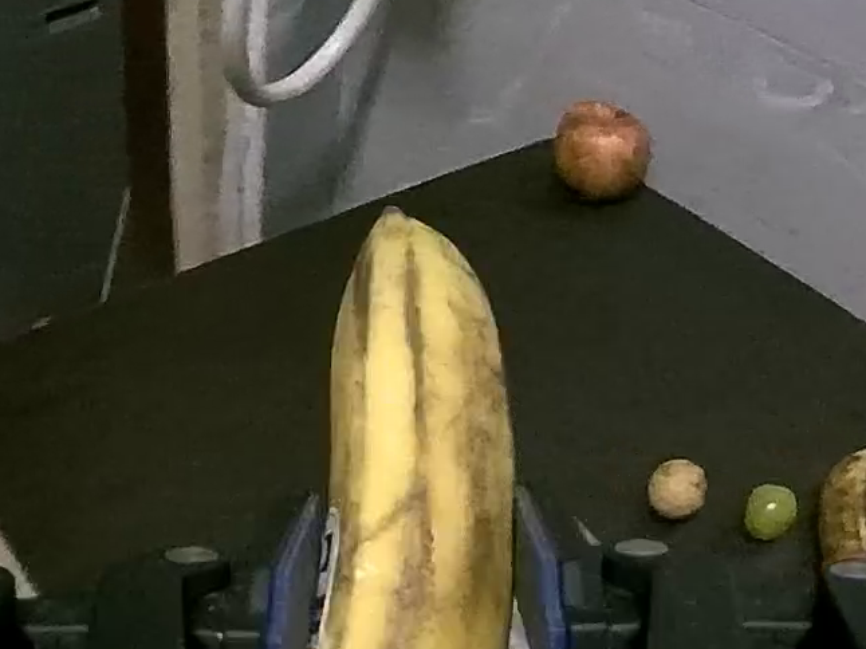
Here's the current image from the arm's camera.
### If this photo were rotated 180 degrees, which would then sit nearer the bottom edge, the small brown banana at (855, 503) or the reddish apple?
the reddish apple

### To slide the reddish apple toward the small brown banana at (855, 503), which way should I push it, right or left, from the camera's view?
right

### Knock the large yellow banana at (420, 494) into the reddish apple: which way does the reddish apple go on camera, left or right?
right

### Suppose the robot picks up the large yellow banana at (420, 494), then the small brown banana at (855, 503). Which way does its hand move between the picks, left or right?
right

### Which of the reddish apple or the green grape at (771, 510) would a wiper moving upward from the image's bottom border reach sooner?
the green grape

### If a grayscale depth render shows close things white and distant things black, which would be blacker, the reddish apple or the large yellow banana at (420, 494)?
the reddish apple

